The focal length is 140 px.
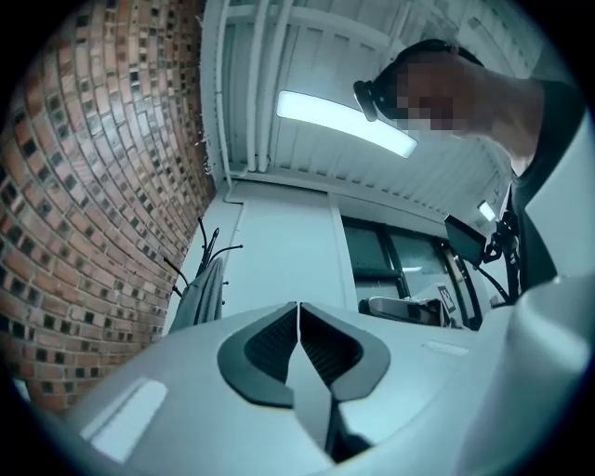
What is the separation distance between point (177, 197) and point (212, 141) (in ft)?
2.22

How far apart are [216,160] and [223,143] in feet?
0.89

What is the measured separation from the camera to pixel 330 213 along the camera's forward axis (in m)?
1.53

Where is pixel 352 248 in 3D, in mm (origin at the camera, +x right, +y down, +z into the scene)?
(756, 162, 1801)

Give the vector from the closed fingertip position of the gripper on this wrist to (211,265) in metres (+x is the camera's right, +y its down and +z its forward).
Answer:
(-0.321, 0.053, 0.357)

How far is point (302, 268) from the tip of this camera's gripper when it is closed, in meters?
1.00

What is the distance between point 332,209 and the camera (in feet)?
5.09

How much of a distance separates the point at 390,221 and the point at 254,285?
2247mm

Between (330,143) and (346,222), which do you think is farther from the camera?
(346,222)

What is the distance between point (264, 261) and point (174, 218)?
72.7 cm

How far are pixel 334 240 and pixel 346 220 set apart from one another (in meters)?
0.85

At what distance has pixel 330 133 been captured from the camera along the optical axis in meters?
1.29

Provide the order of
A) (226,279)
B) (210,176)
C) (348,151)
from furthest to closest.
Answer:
(348,151), (210,176), (226,279)

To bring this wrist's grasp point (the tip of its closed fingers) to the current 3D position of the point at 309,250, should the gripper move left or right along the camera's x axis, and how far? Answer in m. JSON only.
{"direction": "right", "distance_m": 0.102}

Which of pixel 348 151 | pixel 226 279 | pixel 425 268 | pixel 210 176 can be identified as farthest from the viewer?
pixel 425 268

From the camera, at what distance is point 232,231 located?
117.6cm

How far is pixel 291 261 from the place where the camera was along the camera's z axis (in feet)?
3.64

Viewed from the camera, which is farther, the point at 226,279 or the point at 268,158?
the point at 268,158

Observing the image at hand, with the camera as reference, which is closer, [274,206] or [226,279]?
[226,279]

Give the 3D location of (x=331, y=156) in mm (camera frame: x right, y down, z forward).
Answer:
(417, -956, 1516)

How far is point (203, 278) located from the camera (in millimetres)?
416

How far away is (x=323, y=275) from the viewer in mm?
1088

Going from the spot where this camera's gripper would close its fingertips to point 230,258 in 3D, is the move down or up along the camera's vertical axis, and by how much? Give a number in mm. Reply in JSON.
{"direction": "down", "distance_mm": 120}

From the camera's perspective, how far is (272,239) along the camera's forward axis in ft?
3.94

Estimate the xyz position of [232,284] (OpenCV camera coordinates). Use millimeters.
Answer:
(-452, 338, 921)

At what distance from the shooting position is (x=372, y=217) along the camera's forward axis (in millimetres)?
2014

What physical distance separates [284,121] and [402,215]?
84.54 inches
